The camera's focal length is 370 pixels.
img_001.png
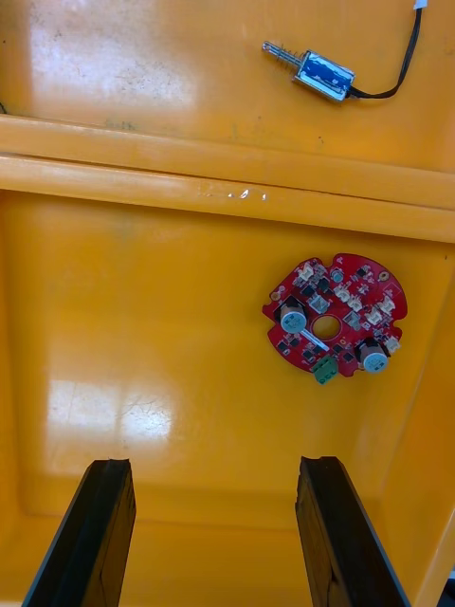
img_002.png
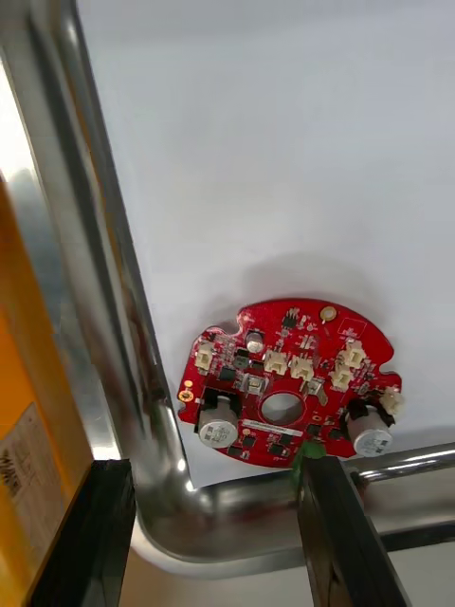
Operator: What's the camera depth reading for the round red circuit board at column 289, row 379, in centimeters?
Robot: 15.5
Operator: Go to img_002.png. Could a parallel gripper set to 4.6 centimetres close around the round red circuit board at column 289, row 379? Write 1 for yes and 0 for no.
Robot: 0
